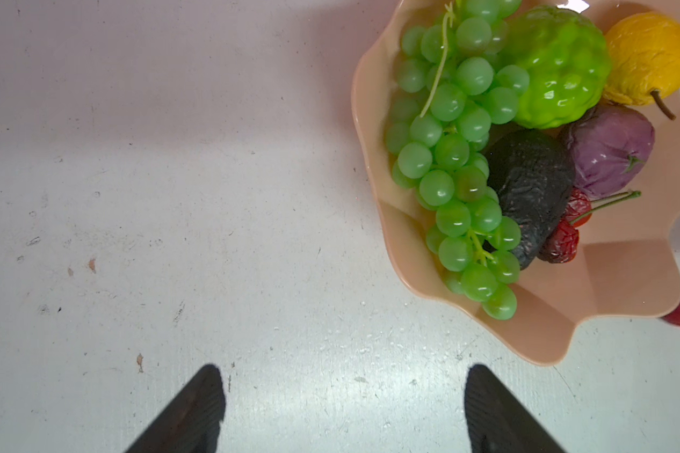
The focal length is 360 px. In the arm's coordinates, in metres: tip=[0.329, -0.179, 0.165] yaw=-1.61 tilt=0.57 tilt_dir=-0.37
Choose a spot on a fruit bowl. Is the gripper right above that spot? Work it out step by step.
Fruit bowl: at (621, 279)
Going straight down, the gripper lands at: (290, 282)
Offset right in the image ≈ 0.213 m
Offset up in the image ≈ 0.002 m
Image right, in the arm's axes = (cos(yaw), sin(yaw)) = (cos(-1.61), sin(-1.61)) = (-0.039, -0.999)
Image up, in the arm's axes = (-sin(yaw), cos(yaw)) = (0.999, -0.039)
Move = offset right × image right + offset up × image up = 0.213 × (-0.039, -0.999) + 0.002 × (0.999, -0.039) = (-0.006, -0.213) m
New position = tip + move = (0.329, -0.179) + (-0.006, -0.213) = (0.323, -0.392) m
Distance to move = √((-0.006)² + (-0.213)²) = 0.213 m
Lined up (within 0.02 m)? 0.213 ≥ 0.02, so no
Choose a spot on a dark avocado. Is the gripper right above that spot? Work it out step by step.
Dark avocado: at (528, 158)
Going straight down, the gripper lands at: (290, 282)
Offset right in the image ≈ 0.139 m
Offset up in the image ≈ 0.075 m
Image right, in the arm's axes = (cos(yaw), sin(yaw)) = (cos(-1.61), sin(-1.61)) = (-0.039, -0.999)
Image up, in the arm's axes = (-sin(yaw), cos(yaw)) = (0.999, -0.039)
Move = offset right × image right + offset up × image up = 0.139 × (-0.039, -0.999) + 0.075 × (0.999, -0.039) = (0.070, -0.142) m
New position = tip + move = (0.329, -0.179) + (0.070, -0.142) = (0.399, -0.321) m
Distance to move = √(0.070² + (-0.142)²) = 0.158 m
Lined up (within 0.02 m)? 0.158 ≥ 0.02, so no
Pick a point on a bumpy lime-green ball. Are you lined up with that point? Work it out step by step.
Bumpy lime-green ball: at (556, 44)
Going straight down, the gripper lands at: (290, 282)
Offset right in the image ≈ 0.141 m
Offset up in the image ≈ 0.132 m
Image right, in the arm's axes = (cos(yaw), sin(yaw)) = (cos(-1.61), sin(-1.61)) = (-0.039, -0.999)
Image up, in the arm's axes = (-sin(yaw), cos(yaw)) = (0.999, -0.039)
Move = offset right × image right + offset up × image up = 0.141 × (-0.039, -0.999) + 0.132 × (0.999, -0.039) = (0.126, -0.146) m
New position = tip + move = (0.329, -0.179) + (0.126, -0.146) = (0.455, -0.325) m
Distance to move = √(0.126² + (-0.146)²) = 0.193 m
Lined up (within 0.02 m)? 0.193 ≥ 0.02, so no
